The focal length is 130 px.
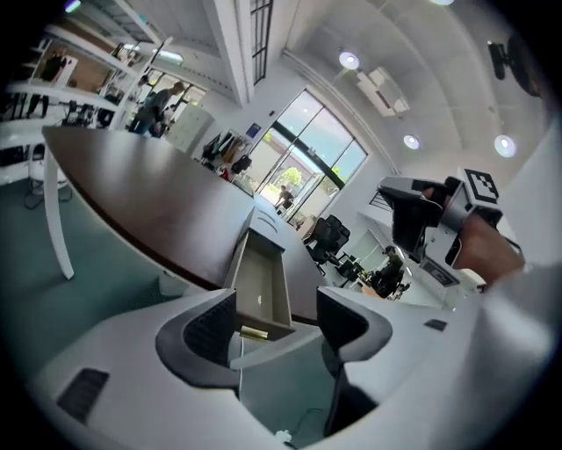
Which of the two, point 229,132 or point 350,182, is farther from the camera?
point 350,182

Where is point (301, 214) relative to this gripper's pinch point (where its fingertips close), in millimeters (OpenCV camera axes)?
(889, -482, 5305)

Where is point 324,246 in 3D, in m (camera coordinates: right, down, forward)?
(0.799, 0.383, 2.297)

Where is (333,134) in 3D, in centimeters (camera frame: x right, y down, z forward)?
(207.6, -352.3, 438.5)

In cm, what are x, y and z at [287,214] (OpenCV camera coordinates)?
(31.1, -42.0, 534.5)

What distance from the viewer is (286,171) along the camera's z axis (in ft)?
15.63

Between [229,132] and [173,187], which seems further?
[229,132]

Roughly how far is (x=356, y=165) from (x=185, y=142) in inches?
252.42

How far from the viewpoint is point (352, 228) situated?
18.517ft

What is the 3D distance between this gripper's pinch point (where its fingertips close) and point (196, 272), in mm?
246

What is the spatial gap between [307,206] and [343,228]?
241.0 cm

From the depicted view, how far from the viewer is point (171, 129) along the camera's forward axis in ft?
9.52

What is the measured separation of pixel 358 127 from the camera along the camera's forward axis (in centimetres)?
407.8

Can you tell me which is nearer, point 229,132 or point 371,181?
point 229,132

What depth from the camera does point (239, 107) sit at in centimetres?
334.0

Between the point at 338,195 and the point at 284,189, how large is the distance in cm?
221.8

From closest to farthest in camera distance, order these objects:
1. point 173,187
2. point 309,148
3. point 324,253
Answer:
point 173,187 → point 324,253 → point 309,148

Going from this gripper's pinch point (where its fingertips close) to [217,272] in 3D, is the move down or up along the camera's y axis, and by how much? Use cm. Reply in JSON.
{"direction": "down", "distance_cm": 6.1}

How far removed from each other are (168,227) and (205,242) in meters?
0.11

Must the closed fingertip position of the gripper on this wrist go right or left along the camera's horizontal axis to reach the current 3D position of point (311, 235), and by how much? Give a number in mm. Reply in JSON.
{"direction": "right", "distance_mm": 575}

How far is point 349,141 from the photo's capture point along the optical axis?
455.1 cm

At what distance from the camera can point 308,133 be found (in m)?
4.24

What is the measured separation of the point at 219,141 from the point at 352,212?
5.69 meters

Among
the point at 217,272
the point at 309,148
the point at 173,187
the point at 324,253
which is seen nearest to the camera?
the point at 217,272

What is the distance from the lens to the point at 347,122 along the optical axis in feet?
13.14

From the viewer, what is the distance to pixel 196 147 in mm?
3602

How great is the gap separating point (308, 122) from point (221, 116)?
9.894 ft
